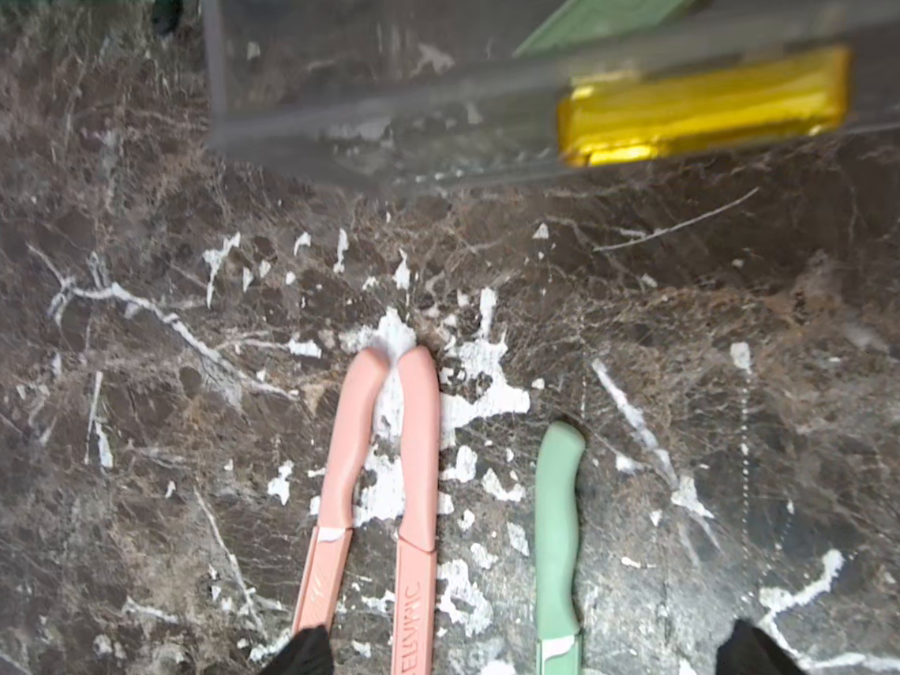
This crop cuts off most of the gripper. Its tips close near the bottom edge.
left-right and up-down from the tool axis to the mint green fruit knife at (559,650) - right by 0.5 inches and down by 4.8 inches
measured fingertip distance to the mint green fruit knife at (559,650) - 6.0 inches
